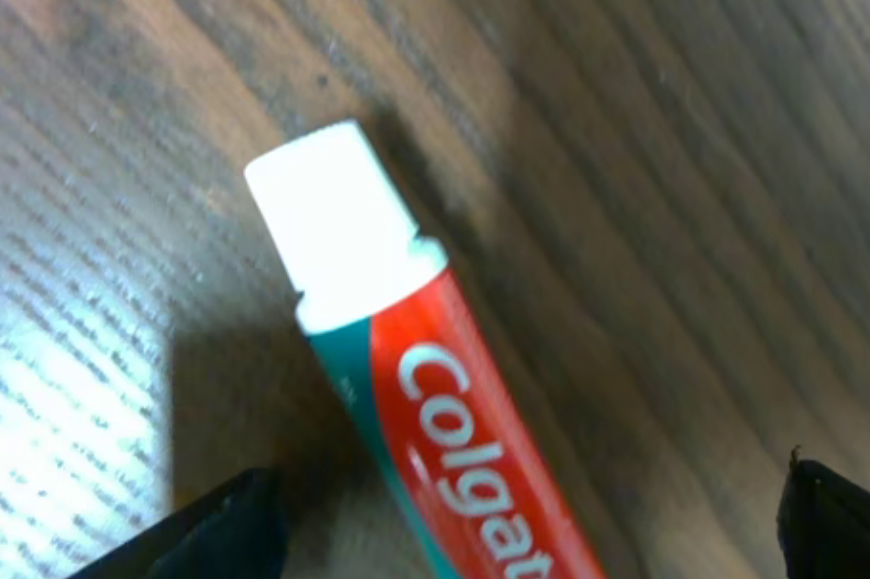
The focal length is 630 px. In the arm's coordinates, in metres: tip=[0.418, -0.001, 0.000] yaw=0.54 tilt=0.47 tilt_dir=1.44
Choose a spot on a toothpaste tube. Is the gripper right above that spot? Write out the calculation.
Toothpaste tube: pixel (384, 317)
Going straight down, the gripper lands at: (511, 497)
Offset right in the image ~ -0.019 m
Offset up in the image ~ 0.030 m
Image right, in the arm's axes = (cos(yaw), sin(yaw)) = (cos(0.54), sin(0.54)) = (0.858, 0.514)
Image up, in the arm's axes = (-sin(yaw), cos(yaw)) = (-0.514, 0.858)
Move = offset right * image right + offset up * image up = -0.019 * (0.858, 0.514) + 0.030 * (-0.514, 0.858) = (-0.032, 0.016) m
Goal = tip + move = (0.418, -0.001) + (-0.032, 0.016) = (0.386, 0.015) m
Distance to move = sqrt((-0.032)**2 + 0.016**2) = 0.036 m
Lined up (within 0.02 m)? 0.036 >= 0.02, so no
